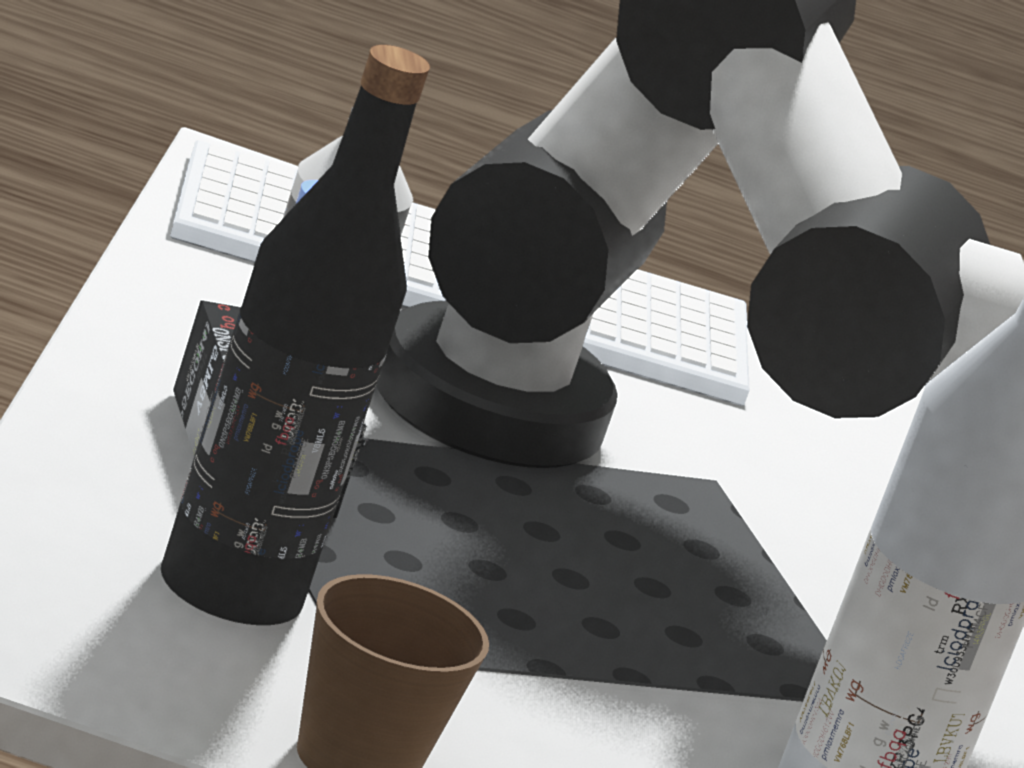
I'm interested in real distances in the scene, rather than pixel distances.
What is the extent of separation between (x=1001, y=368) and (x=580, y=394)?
1.439 ft

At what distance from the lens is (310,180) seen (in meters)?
2.464

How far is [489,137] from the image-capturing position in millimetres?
5186

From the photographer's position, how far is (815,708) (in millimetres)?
2211

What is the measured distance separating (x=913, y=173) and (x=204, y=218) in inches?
18.90

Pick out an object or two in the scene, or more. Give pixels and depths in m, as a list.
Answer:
- bottle (300, 371): 2.178 m

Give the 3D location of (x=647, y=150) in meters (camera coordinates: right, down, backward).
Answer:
(0.074, -0.127, -2.425)

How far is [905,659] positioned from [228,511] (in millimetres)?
344

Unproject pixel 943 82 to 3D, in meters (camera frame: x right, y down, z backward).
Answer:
(0.568, -0.397, -5.851)

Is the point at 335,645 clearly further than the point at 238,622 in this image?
No

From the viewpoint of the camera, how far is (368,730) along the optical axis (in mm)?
2102

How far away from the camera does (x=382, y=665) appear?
2.081 m

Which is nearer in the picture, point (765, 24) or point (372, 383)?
point (372, 383)

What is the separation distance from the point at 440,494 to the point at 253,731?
31.7 cm

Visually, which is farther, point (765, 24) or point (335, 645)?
point (765, 24)

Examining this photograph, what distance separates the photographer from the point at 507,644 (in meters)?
2.300

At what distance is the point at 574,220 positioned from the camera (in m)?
2.430

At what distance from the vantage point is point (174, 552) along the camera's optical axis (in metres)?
2.245
